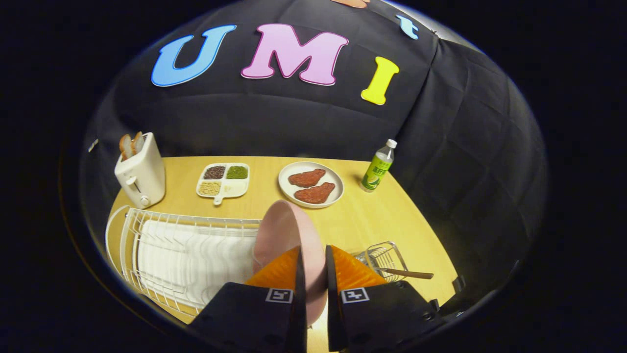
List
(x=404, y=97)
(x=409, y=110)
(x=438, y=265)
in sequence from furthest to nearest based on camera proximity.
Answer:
1. (x=409, y=110)
2. (x=404, y=97)
3. (x=438, y=265)

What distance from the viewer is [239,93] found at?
42.0 centimetres

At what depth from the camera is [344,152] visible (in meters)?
0.78

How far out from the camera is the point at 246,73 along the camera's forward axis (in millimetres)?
373

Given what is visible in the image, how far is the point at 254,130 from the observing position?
54.4 cm

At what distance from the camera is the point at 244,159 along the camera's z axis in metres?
0.53

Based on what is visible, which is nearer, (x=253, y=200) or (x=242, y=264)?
(x=242, y=264)

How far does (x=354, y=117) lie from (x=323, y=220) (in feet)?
1.76

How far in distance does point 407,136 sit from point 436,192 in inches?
16.97

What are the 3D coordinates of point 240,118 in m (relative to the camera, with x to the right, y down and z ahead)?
(-0.279, -0.268, 0.489)

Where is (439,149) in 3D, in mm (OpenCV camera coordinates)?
(697, -219, 709)

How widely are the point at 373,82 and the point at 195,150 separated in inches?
32.55

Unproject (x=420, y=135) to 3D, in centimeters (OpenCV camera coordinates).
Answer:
(61.3, -32.9, 78.1)

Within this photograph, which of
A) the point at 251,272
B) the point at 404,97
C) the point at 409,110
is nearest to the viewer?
the point at 251,272

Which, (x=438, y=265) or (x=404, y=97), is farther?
(x=404, y=97)

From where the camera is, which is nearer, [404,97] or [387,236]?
[387,236]

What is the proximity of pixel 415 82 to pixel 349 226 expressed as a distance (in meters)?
0.93

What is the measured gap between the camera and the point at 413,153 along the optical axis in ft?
2.78

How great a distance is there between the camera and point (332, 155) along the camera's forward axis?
768 millimetres

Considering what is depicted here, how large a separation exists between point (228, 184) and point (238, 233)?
0.18m

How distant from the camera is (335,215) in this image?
1.398ft

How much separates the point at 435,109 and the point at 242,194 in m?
1.07

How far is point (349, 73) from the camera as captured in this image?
1.610 ft
